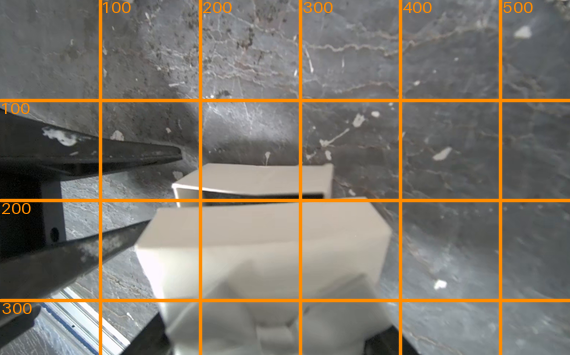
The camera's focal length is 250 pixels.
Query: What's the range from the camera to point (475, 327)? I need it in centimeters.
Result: 13 cm
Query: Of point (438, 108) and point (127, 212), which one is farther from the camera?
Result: point (127, 212)
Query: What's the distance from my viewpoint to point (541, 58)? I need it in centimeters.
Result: 9 cm
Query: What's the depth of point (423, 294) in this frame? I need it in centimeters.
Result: 13 cm
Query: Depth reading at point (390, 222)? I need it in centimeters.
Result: 12 cm
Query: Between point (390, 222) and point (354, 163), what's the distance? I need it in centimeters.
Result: 3 cm
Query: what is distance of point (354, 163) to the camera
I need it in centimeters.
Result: 12 cm
